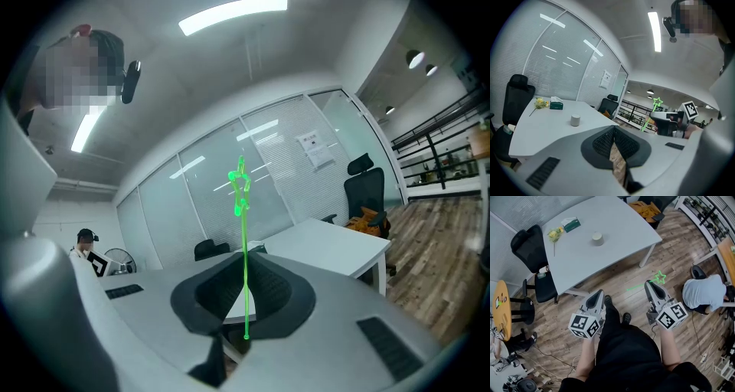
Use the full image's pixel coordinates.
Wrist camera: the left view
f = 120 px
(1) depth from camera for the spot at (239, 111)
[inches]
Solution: Maybe 60.6 in.
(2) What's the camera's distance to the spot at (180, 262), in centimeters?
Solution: Somewhere near 147.1 cm.
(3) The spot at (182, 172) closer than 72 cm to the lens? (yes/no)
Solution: No.
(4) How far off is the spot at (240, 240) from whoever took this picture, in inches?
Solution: Roughly 53.9 in.
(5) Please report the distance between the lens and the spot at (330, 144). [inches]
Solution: 50.0 in or so.
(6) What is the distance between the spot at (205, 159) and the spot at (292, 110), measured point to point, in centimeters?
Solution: Approximately 146.7 cm.
